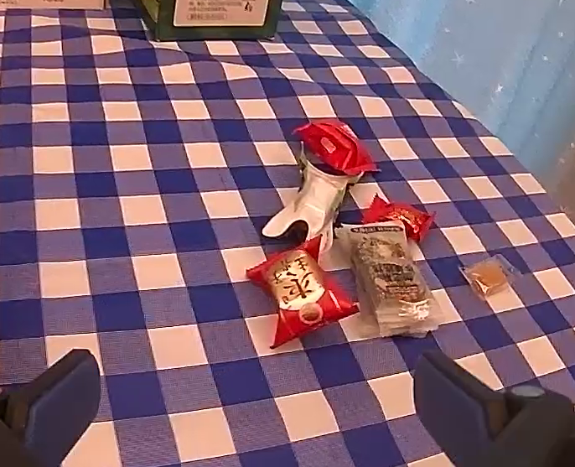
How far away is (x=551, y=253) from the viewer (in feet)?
1.53

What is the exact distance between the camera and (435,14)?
37.85 inches

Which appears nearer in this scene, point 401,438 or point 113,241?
point 401,438

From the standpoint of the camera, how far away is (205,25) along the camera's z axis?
579mm

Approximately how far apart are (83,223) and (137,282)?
5.9 cm

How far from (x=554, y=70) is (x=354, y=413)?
3.083 feet

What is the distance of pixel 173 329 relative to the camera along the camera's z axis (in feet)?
1.12

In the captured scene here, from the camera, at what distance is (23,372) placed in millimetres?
296

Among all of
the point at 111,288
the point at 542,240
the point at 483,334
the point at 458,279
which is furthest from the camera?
the point at 542,240

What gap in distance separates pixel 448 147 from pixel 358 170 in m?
0.12

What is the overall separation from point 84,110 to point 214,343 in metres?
0.23

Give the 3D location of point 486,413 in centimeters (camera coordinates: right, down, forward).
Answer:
(3.4, 3.1, 9.9)

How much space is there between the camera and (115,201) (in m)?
0.40

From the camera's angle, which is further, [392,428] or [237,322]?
[237,322]

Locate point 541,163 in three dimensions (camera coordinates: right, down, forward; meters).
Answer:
(0.540, -0.145, 1.246)

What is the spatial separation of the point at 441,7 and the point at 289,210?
0.70 m

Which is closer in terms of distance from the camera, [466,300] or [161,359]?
[161,359]

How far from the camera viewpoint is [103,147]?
1.441 ft

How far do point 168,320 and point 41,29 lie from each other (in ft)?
1.16

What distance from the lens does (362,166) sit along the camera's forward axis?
0.48m

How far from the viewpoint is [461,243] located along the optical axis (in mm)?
452

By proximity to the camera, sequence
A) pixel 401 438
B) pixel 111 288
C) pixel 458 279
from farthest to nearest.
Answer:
pixel 458 279
pixel 111 288
pixel 401 438

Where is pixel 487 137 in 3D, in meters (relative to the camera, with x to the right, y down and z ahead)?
(0.194, -0.092, 0.580)
